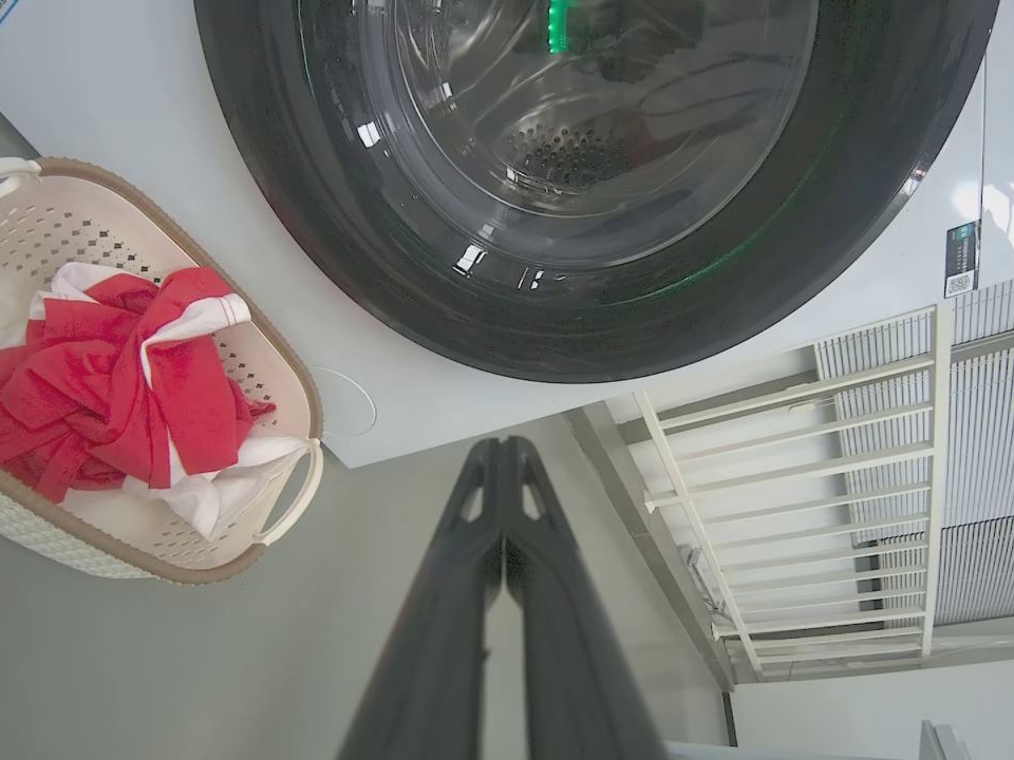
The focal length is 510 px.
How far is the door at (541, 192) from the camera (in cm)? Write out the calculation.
Actual span: about 45.4 cm
Opposite edges: (262, 192), (914, 192)
Apparent span = 914 - 262 = 652 px
Distance = focal length * actual span / apparent span = 510 * 45.4 / 652 = 35.5 cm
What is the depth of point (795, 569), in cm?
216.6
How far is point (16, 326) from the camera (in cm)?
37.9
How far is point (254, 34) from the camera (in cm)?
32.0
